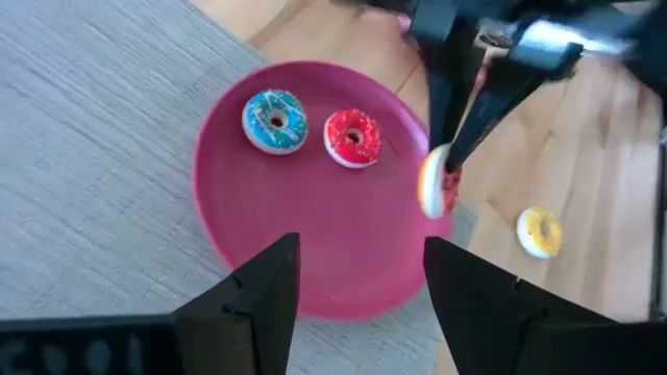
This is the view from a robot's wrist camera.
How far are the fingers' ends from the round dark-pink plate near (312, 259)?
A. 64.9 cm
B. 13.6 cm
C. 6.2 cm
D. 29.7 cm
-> B
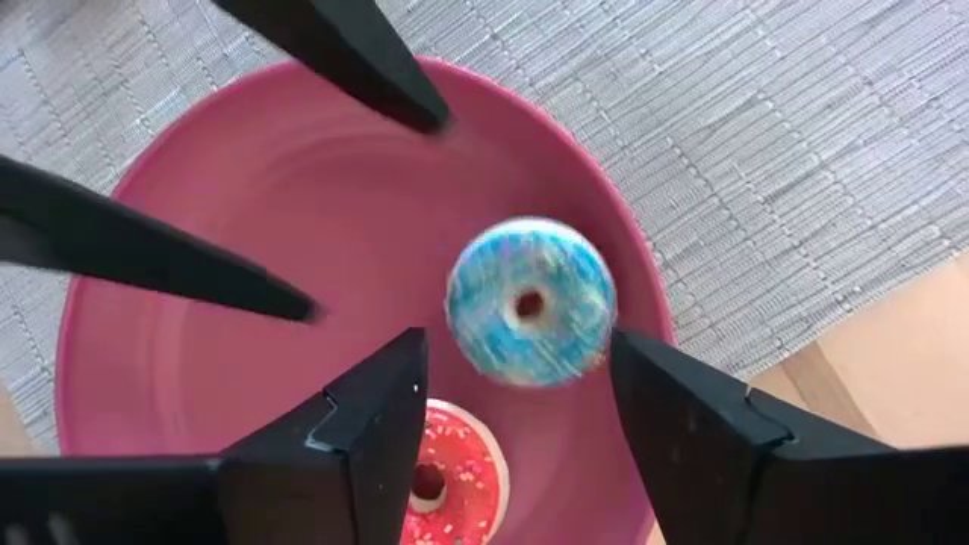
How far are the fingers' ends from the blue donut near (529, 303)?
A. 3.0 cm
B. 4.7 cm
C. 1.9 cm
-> A
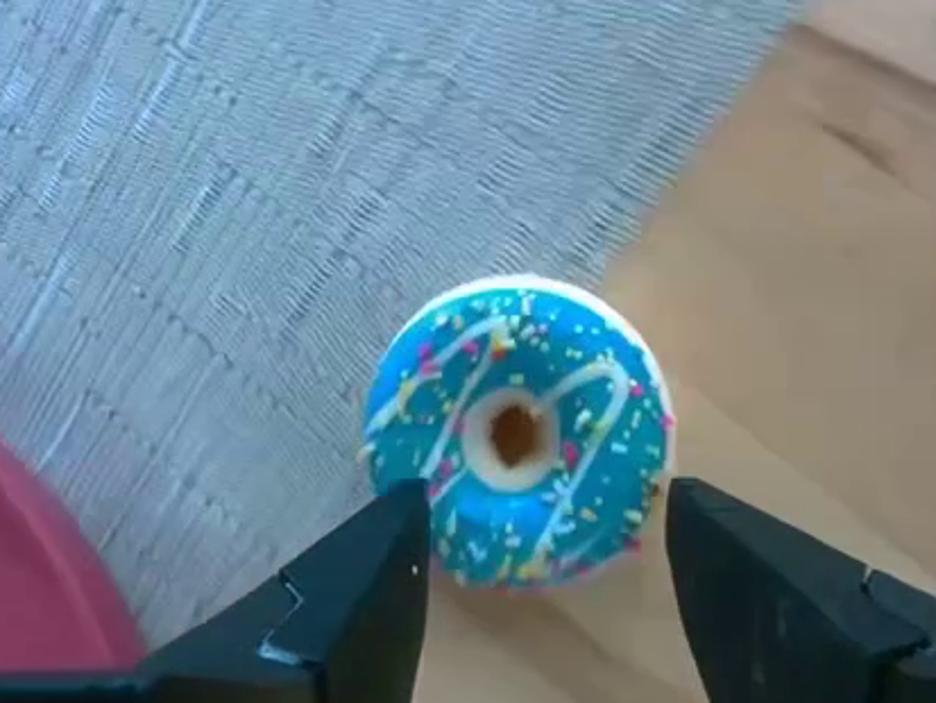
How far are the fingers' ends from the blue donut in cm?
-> 1.2 cm.
